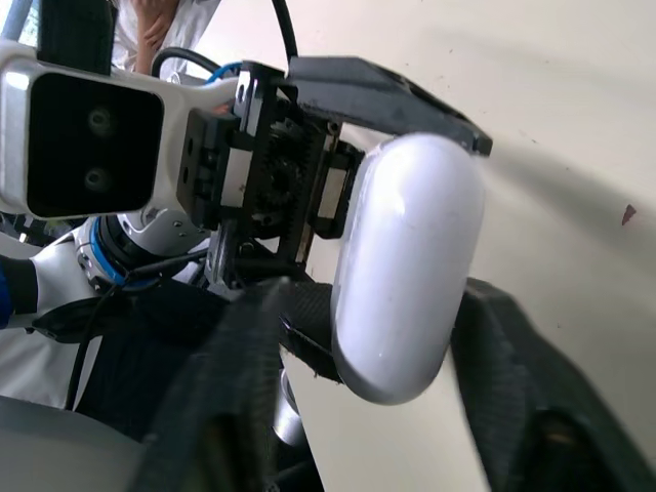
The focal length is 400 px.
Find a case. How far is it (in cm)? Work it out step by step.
Location: (405, 267)
Endpoints: (371, 401), (435, 136)
Size in pixels = sqrt((435 - 371)^2 + (401 - 136)^2) = 273 px
Physical size ≈ 5.0 cm
Distance from the camera = focal length * physical size / size in pixels = 400 * 5.0 / 273 = 7.3 cm
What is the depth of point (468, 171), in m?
0.070
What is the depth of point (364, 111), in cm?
9.8
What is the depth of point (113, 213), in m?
0.135
